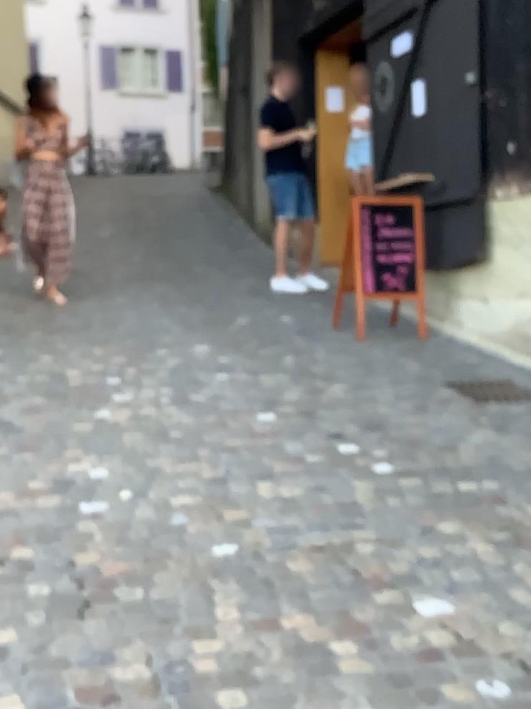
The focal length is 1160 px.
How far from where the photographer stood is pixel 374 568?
357 centimetres

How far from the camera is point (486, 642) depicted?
10.0ft

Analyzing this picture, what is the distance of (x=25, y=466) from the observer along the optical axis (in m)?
4.54

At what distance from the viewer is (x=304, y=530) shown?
12.8ft

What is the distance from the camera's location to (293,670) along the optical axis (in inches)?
113

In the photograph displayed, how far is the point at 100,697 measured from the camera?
2709 millimetres

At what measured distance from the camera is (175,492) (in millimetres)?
4263
